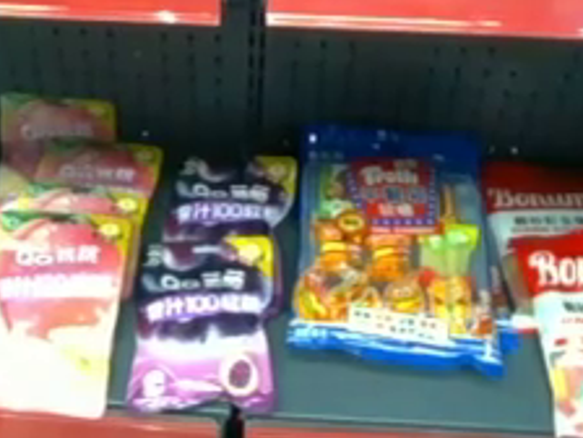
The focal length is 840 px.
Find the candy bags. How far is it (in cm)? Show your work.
Pixel: (162, 301)
Edges: (138, 277), (278, 290)
Apparent span = sqrt((278 - 138)^2 + (290 - 277)^2) = 141 px
True span: about 11.7 cm
Depth = focal length * true span / apparent span = 840 * 11.7 / 141 = 69.7 cm
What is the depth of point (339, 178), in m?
0.747
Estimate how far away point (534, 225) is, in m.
0.724
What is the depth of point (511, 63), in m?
0.754
